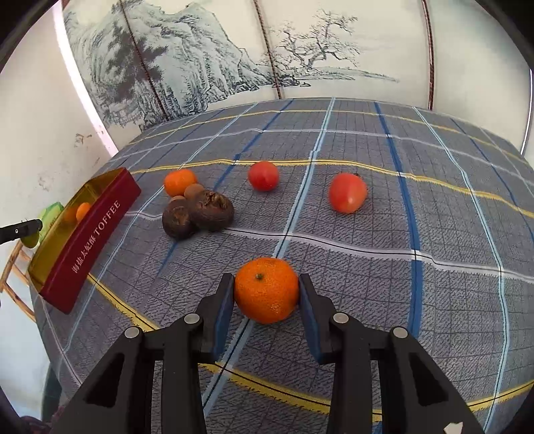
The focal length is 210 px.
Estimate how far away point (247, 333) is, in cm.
11.9
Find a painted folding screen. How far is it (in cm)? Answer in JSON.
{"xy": [267, 50], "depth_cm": 46.2}
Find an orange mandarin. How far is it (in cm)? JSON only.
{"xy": [265, 290], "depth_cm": 10.3}
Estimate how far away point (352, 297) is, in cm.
12.0
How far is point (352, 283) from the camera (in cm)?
12.6
